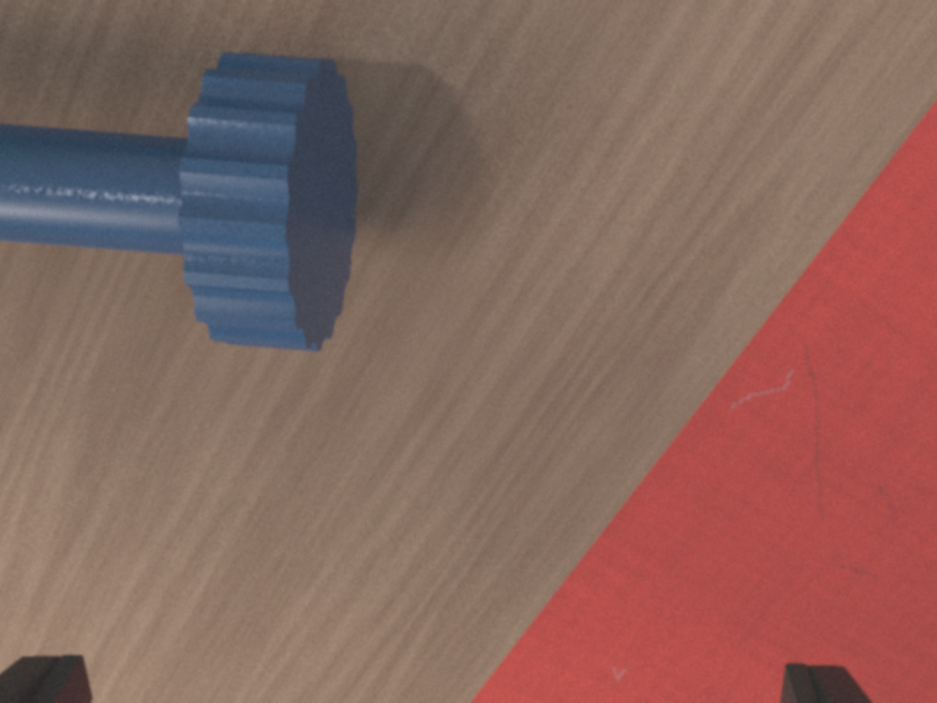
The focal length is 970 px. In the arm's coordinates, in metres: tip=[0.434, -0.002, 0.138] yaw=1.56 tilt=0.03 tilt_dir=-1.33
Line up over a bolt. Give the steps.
Bolt: pixel (236, 195)
Going straight down, the gripper lands at: (499, 363)
Gap right in the picture: about -0.027 m
Gap up in the picture: about 0.038 m
Picture right, in the arm's axes = (cos(yaw), sin(yaw)) = (cos(1.56), sin(1.56)) = (0.011, 1.000)
Picture up, in the arm's axes = (-sin(yaw), cos(yaw)) = (-1.000, 0.011)
Move = gap right * picture right + gap up * picture up = -0.027 * (0.011, 1.000) + 0.038 * (-1.000, 0.011) = (-0.038, -0.027) m
Goal = tip + move = (0.434, -0.002) + (-0.038, -0.027) = (0.396, -0.029) m
Length of the move = sqrt((-0.038)^2 + (-0.027)^2) = 0.047 m
Lined up before moving (within 0.02 m)? 0.047 >= 0.02, so no
